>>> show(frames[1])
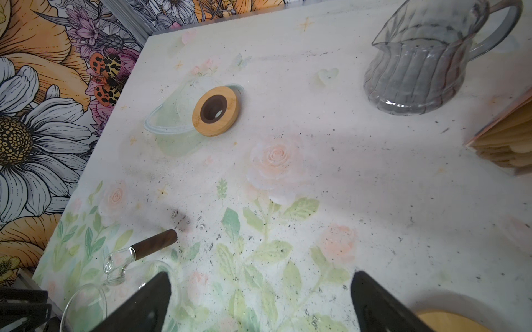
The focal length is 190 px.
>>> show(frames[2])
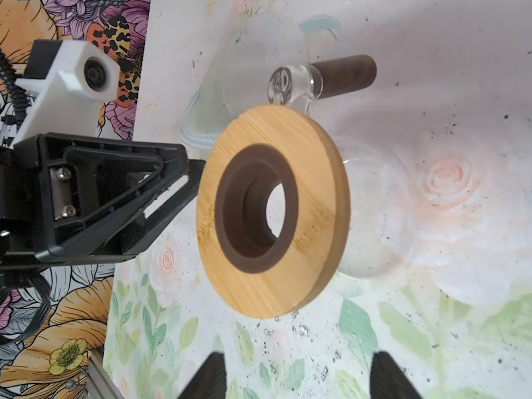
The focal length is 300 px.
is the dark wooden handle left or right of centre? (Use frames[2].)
right
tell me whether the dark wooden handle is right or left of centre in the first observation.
left
